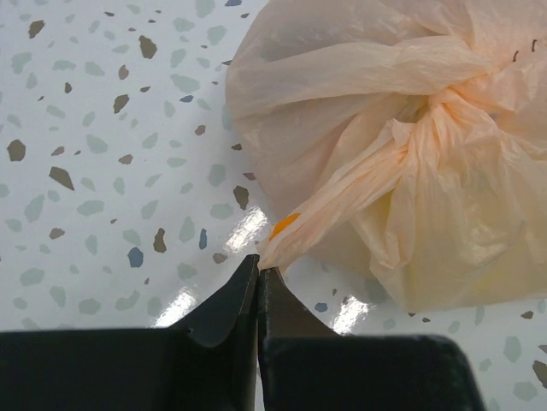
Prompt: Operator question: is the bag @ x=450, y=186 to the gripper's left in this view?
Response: no

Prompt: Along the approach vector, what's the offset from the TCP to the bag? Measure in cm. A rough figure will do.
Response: 3 cm

